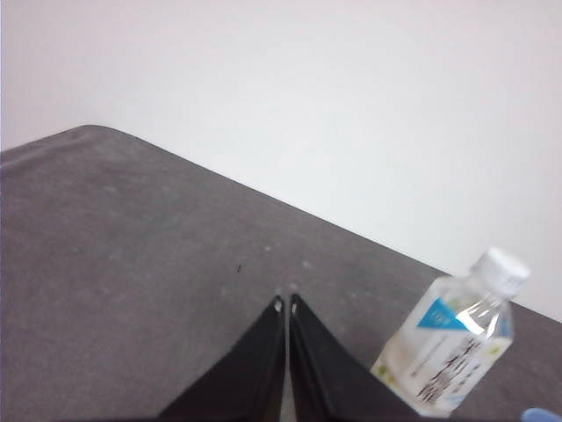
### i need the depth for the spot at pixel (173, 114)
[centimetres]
Roughly 72.3 centimetres.

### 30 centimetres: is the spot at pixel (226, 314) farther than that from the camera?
Yes.

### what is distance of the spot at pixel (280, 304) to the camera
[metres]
Roughly 0.117 metres.

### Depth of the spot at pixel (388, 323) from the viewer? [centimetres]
Roughly 56.4 centimetres.

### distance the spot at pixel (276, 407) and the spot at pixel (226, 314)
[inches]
Roughly 13.9 inches.

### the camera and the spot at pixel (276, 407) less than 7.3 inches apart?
Yes.

